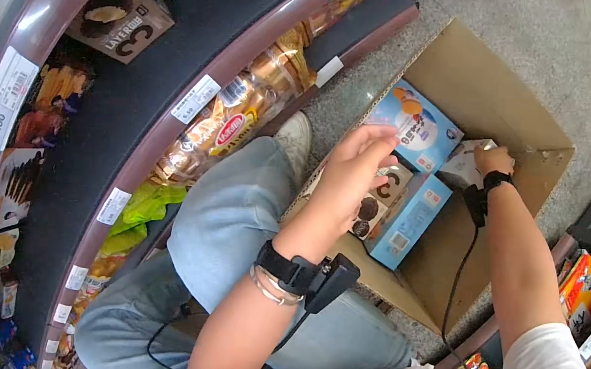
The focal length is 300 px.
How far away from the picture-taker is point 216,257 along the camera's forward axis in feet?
1.035

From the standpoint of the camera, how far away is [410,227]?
626 mm

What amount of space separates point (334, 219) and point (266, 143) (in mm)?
424

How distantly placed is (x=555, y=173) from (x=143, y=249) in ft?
3.095

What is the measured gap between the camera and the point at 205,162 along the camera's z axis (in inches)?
22.79

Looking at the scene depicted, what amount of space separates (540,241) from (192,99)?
1.666 feet

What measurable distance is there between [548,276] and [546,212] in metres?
0.780

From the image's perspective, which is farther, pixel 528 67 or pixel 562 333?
pixel 528 67

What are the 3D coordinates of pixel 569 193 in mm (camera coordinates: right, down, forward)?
(968, 15, 743)

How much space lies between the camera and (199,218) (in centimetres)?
32.4

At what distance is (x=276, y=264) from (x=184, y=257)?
12.0 cm

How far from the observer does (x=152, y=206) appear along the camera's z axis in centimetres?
58.6

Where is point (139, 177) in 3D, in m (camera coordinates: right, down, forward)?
(-0.267, -0.016, 0.458)

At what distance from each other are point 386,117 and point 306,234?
20.64 inches

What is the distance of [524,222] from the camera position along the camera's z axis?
0.956ft

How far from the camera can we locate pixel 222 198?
35.7 cm

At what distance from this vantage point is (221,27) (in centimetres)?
39.0

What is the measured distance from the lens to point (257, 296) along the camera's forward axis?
0.891ft

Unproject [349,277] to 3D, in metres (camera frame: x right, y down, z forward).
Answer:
(0.055, 0.097, 0.300)
